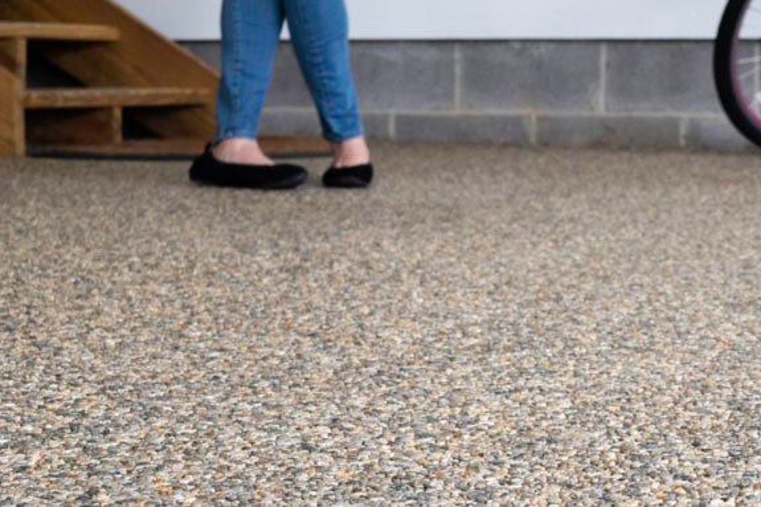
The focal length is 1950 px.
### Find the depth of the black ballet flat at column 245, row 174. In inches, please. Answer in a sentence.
Looking through the camera, the black ballet flat at column 245, row 174 is about 167.5 in away.

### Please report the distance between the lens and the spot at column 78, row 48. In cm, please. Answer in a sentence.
The spot at column 78, row 48 sits 553.4 cm from the camera.

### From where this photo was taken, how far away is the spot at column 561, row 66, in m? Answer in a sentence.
The distance from the camera to the spot at column 561, row 66 is 5.455 m.

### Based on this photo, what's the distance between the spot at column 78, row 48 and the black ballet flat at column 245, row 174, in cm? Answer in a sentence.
The spot at column 78, row 48 and the black ballet flat at column 245, row 174 sit about 147.9 cm from each other.

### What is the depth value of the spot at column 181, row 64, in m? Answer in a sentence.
The estimated depth of the spot at column 181, row 64 from the camera is 5.504 m.

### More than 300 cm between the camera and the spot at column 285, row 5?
yep

